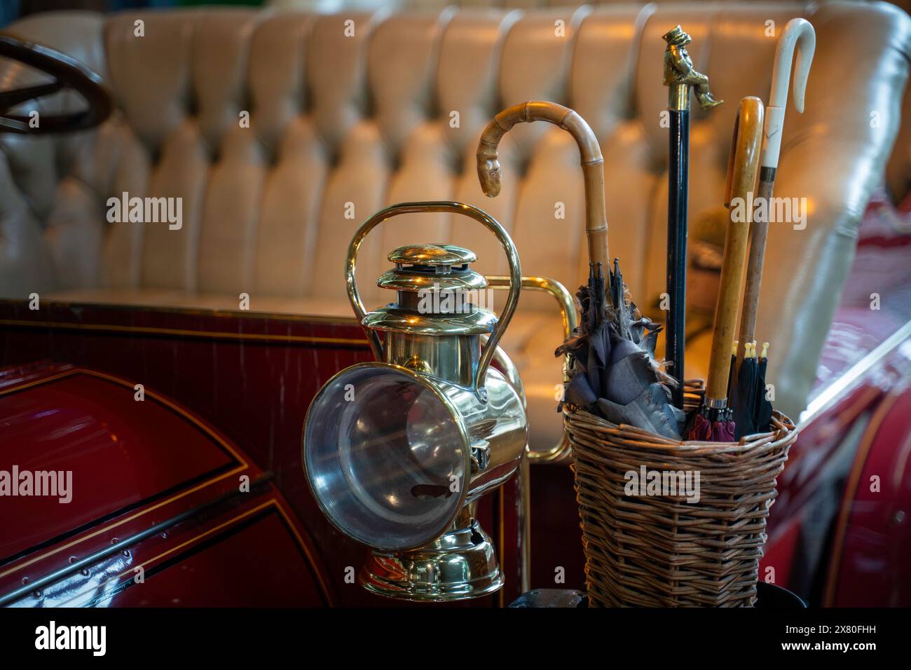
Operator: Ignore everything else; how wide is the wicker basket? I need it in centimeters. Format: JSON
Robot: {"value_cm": 17.1}
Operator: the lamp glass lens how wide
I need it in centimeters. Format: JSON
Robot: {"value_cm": 15.3}
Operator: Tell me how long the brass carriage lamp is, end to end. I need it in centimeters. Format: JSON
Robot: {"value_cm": 32.4}
